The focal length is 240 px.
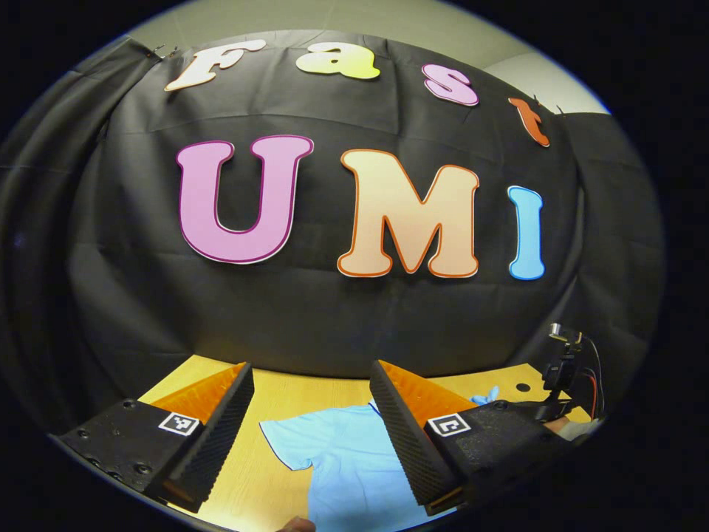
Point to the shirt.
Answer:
[345, 462]

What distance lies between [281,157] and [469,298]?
21.23 inches

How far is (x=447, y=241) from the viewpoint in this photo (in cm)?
48.3

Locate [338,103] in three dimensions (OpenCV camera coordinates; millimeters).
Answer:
(-16, -420, 420)

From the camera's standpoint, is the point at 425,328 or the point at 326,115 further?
the point at 425,328

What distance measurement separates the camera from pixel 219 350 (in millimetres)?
493

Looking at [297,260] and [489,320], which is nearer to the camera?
[297,260]

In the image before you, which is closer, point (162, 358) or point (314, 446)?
point (314, 446)

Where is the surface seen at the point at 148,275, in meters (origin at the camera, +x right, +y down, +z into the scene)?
(-0.495, 0.025, 0.411)

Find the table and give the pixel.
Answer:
(257, 480)

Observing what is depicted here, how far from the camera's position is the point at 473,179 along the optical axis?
0.477 m

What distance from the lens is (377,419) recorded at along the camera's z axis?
38.4 centimetres

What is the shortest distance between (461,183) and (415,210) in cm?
14.9

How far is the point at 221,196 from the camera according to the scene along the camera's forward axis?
0.406 metres

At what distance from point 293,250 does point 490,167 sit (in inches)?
21.33

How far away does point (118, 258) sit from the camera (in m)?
0.380

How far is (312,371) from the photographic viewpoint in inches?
20.81

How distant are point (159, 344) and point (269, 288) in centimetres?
39.7

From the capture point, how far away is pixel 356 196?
44.4cm
